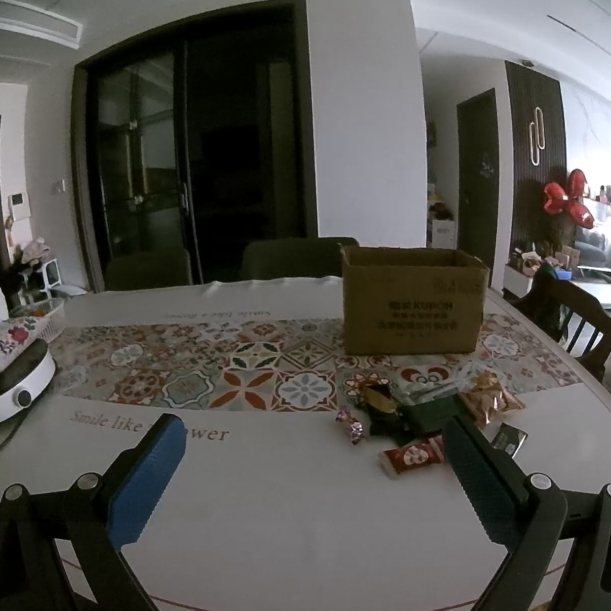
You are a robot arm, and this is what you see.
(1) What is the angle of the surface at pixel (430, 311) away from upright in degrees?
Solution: 2
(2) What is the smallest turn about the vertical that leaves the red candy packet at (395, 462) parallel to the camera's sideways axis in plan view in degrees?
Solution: 5
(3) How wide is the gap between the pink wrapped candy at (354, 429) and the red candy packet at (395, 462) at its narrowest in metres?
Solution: 0.03
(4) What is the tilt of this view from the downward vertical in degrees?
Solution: 68
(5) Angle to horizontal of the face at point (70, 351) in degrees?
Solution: 0
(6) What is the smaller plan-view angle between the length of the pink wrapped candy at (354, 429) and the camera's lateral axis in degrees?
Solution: 72
